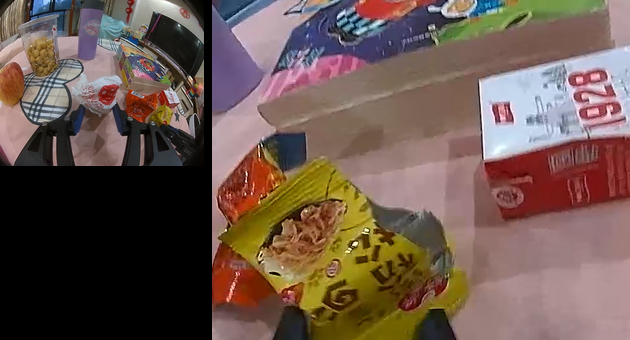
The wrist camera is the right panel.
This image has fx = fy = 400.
**What's the depth to the red-and-white carton near (597, 133)?**
Roughly 5 inches from the viewpoint.

**How far is the spot at (250, 252) away from the red-and-white carton near (597, 133)?**
They're about 5 inches apart.

**Could you tell me how far apart the spot at (454, 208) and the spot at (498, 318) really are?**
It's about 2 inches.

**Please compute the straight-line distance between the spot at (525, 276) and the spot at (505, 71).**
roughly 3 inches

**Work out which of the spot at (505, 71) and the spot at (279, 183) is closer to the camera.**
The spot at (279, 183) is nearer.

**Camera distance of the spot at (454, 208)?**
Maybe 6 inches.

**How far does the camera sit from the spot at (406, 261)?**
Roughly 4 inches.

